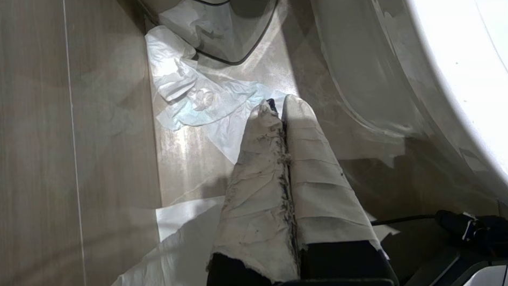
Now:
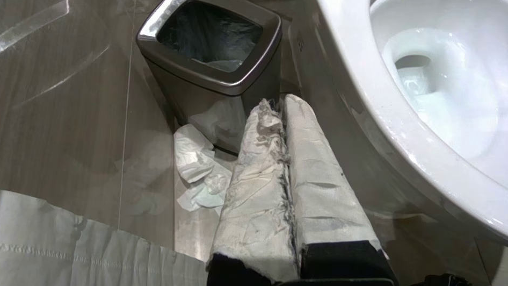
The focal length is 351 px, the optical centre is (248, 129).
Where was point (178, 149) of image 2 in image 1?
[152, 56]
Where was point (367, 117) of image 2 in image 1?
[429, 78]
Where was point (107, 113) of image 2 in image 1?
[32, 49]
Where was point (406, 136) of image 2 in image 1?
[491, 117]
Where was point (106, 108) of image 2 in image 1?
[30, 40]
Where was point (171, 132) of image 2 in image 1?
[140, 34]
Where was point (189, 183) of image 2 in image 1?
[169, 100]
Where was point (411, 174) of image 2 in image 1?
[484, 170]
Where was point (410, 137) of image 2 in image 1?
[496, 119]
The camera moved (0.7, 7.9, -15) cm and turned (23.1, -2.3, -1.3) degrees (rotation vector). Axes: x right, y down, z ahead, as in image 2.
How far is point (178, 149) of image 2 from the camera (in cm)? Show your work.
Same point in image 1: (152, 56)
Lens distortion: small
With the camera's turn undone = (152, 56) rotated by (-23.1, 2.3, 1.3) degrees = (167, 197)
Disparity in y = 197 - 149 = 48 px
Pixels from centre = 197 - 129 = 68 px
Depth = (focal length · move down - pixels from centre · move ahead) / disparity = (351 · 7.9 - 68 · (-15)) / 48 = (2772.9 - (-1020)) / 48 = 3792.9 / 48 = 79.0 cm
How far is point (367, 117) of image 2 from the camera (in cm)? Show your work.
Same point in image 1: (429, 78)
Lens distortion: small
With the camera's turn undone = (429, 78) rotated by (-23.1, 2.3, 1.3) degrees = (452, 227)
Disparity in y = 227 - 117 = 110 px
Pixels from centre = 227 - 129 = 98 px
Depth = (focal length · move down - pixels from centre · move ahead) / disparity = (351 · 7.9 - 98 · (-15)) / 110 = (2772.9 - (-1470)) / 110 = 4242.9 / 110 = 38.6 cm
